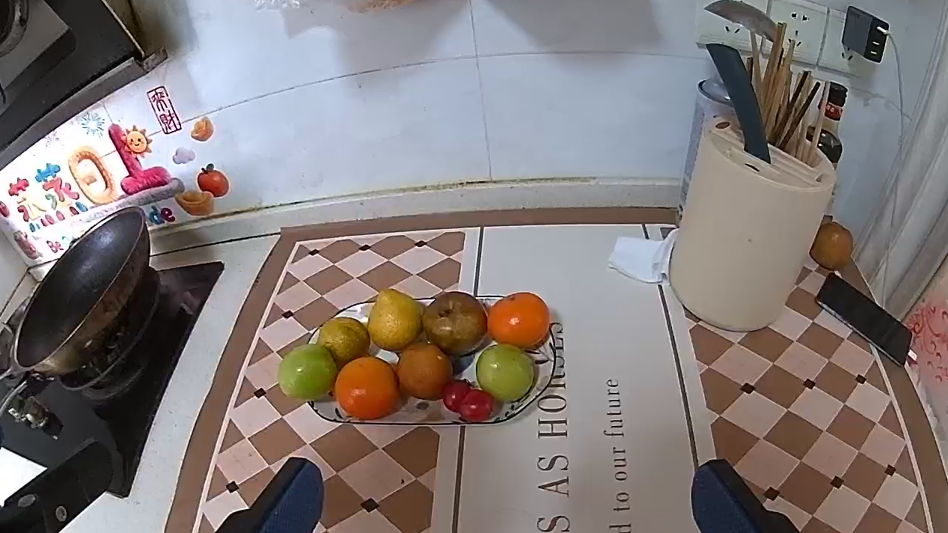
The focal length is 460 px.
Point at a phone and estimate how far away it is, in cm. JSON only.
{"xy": [864, 318], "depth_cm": 47.1}
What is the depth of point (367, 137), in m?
0.564
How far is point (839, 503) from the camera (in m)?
0.349
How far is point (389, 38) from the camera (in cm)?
45.2
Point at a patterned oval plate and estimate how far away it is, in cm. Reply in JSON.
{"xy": [541, 379], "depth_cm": 44.6}
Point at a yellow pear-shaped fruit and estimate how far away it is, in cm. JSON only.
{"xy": [396, 318], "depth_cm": 45.8}
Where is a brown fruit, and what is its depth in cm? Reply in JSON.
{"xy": [454, 321], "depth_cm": 44.9}
